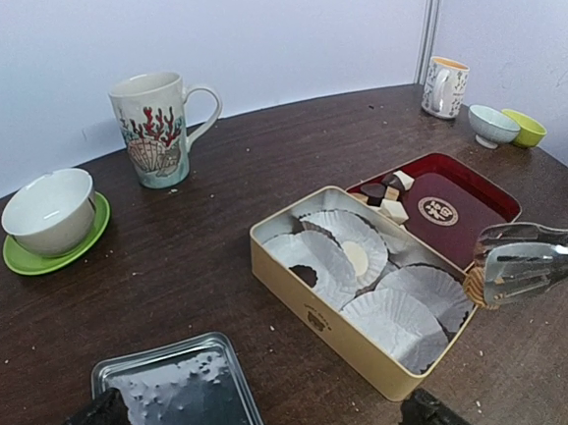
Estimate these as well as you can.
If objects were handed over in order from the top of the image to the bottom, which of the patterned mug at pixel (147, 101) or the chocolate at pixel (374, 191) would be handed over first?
the patterned mug
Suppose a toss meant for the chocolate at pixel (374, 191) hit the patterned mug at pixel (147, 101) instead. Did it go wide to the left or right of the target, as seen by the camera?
left
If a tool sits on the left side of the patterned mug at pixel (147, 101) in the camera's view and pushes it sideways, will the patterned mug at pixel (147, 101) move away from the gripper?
no
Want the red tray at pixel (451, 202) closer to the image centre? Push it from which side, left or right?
right
